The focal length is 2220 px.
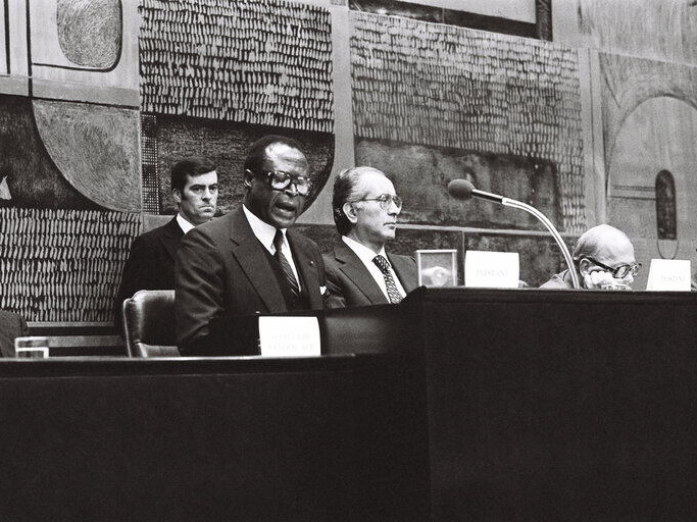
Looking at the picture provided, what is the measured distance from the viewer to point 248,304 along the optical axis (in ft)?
21.3

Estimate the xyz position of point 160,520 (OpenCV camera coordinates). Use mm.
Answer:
(-377, 521, 4456)

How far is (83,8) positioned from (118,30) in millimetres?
216

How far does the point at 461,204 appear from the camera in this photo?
11.9 m

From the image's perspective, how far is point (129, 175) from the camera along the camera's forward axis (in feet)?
32.0

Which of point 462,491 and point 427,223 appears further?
point 427,223

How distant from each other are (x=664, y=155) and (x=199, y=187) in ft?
16.0

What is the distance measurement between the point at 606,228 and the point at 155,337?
7.04ft

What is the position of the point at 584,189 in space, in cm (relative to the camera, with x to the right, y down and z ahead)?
(137, -42, 1292)

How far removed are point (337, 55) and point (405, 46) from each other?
0.61 m

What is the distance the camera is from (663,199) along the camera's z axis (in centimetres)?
1365

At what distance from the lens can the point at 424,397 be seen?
14.7ft

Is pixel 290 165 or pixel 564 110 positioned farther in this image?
pixel 564 110

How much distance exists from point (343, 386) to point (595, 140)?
8.34m

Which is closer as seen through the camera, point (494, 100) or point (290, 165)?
point (290, 165)

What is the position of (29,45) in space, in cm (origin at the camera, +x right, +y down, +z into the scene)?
(-136, -92, 943)

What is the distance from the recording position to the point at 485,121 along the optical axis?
40.3 feet

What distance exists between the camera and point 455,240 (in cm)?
1179

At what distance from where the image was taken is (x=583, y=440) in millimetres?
4802

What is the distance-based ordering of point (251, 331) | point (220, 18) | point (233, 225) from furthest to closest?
point (220, 18), point (233, 225), point (251, 331)

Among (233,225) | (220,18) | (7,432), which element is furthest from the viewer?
(220,18)

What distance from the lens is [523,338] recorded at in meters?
4.75

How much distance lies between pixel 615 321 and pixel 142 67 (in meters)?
5.33
